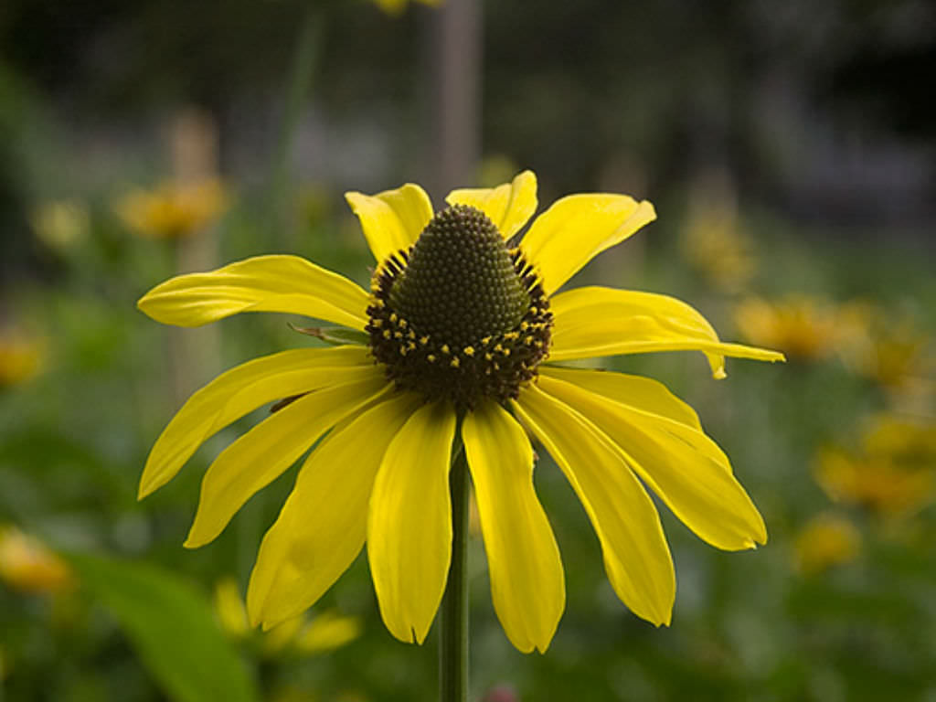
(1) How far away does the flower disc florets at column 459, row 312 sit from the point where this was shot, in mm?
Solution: Somewhere near 177 millimeters.
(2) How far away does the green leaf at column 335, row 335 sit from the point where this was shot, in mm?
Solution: Somewhere near 182 millimeters.
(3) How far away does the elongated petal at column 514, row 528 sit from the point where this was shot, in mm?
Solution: Somewhere near 155 millimeters.
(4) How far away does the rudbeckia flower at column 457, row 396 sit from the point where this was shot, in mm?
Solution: Somewhere near 173 millimeters.
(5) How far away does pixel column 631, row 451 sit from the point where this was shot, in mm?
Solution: Somewhere near 165 millimeters.
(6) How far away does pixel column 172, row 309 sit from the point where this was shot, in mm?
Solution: Somewhere near 168 millimeters.
